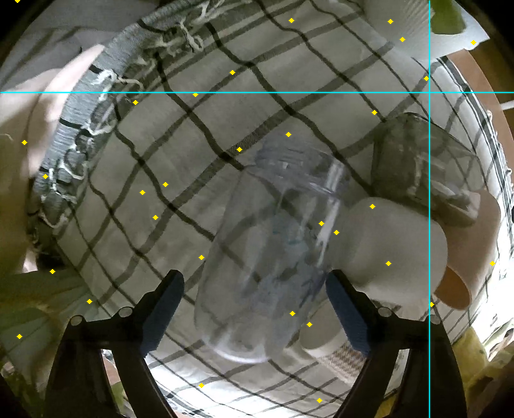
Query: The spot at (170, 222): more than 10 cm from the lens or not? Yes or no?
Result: yes
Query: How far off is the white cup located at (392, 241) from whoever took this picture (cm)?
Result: 8.9 cm
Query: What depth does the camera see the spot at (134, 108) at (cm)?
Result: 13.4 cm
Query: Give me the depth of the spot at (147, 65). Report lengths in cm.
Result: 11.8 cm
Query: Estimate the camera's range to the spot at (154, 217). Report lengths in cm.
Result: 15.5 cm
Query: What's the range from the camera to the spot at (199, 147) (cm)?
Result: 14.4 cm
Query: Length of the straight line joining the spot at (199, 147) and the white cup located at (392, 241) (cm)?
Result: 14.8 cm
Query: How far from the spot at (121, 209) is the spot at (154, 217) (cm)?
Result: 4.0 cm
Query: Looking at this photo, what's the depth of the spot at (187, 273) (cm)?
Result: 16.1 cm
